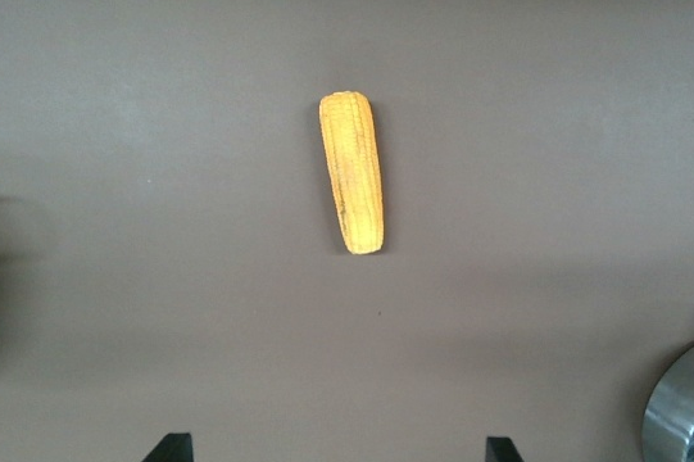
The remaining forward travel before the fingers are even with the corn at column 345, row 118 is 313 millimetres.
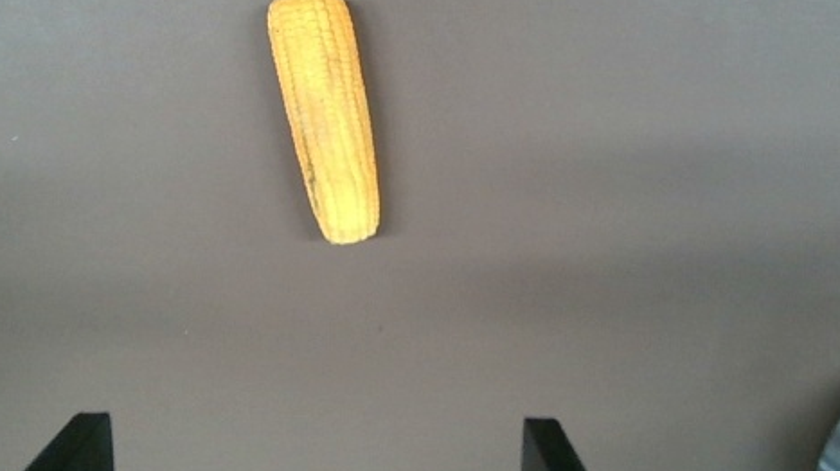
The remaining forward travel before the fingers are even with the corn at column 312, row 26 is 249 millimetres.
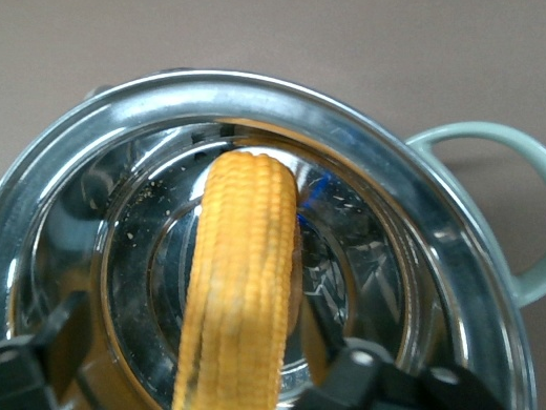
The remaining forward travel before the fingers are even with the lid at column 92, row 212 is 50 millimetres.
